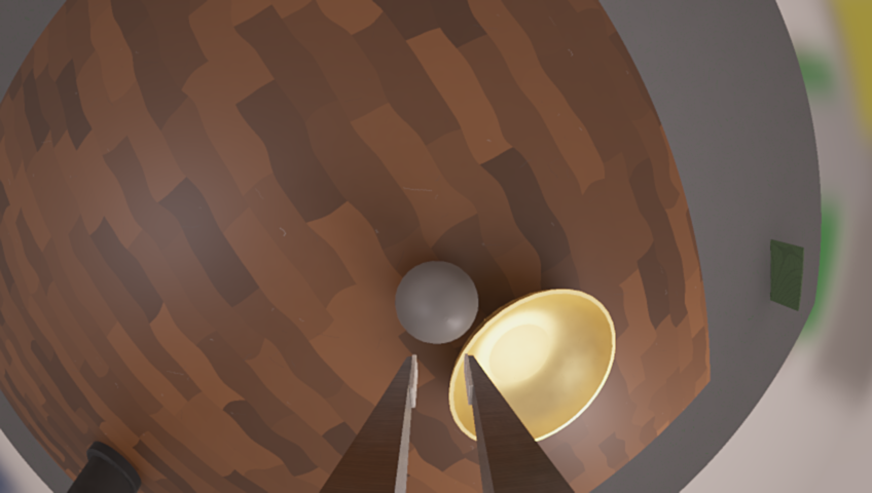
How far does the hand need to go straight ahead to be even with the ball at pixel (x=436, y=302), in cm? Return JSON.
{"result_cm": 5.3}
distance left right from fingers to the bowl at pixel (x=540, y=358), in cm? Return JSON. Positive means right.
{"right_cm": 9.6}
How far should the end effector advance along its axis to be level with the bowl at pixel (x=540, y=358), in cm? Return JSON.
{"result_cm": 11.9}
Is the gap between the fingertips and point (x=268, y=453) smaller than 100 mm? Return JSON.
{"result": false}
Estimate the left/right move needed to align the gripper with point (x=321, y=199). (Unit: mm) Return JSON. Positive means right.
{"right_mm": -82}
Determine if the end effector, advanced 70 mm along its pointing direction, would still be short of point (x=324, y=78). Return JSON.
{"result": true}
